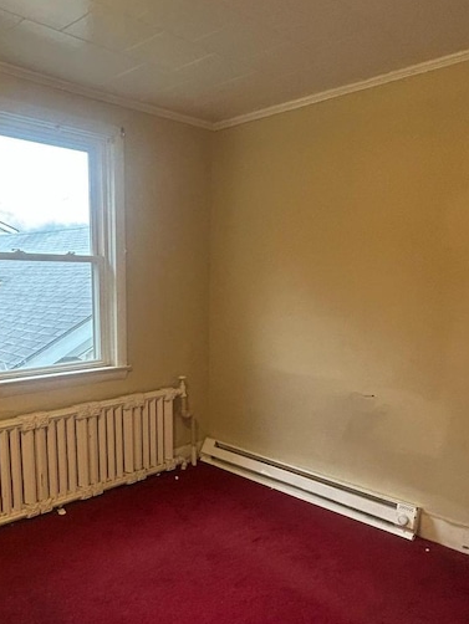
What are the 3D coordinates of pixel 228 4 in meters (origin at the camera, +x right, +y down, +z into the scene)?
(-0.04, -1.24, 2.24)

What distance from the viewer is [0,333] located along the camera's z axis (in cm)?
283

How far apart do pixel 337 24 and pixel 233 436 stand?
270cm

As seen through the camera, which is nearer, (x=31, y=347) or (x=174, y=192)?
(x=31, y=347)

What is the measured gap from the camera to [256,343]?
373cm

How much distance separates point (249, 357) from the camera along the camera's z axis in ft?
12.4

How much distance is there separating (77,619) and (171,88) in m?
2.89

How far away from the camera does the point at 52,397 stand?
302 centimetres

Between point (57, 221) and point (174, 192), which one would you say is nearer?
point (57, 221)

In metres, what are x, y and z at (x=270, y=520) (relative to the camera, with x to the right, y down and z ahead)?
(0.21, 1.26, 3.02)

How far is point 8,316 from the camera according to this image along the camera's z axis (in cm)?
287

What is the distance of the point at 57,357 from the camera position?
3.14 meters

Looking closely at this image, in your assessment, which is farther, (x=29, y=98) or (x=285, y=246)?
(x=285, y=246)

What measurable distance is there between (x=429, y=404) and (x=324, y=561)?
3.39ft

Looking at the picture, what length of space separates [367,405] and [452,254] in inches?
38.5

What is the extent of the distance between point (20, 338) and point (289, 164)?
2.04 metres

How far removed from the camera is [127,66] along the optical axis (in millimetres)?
2843

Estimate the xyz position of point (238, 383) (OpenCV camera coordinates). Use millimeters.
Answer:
(17, 552, 3853)

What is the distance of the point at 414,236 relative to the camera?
9.76ft

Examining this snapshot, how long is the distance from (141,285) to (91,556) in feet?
5.80

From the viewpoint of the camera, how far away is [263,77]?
3.03 meters
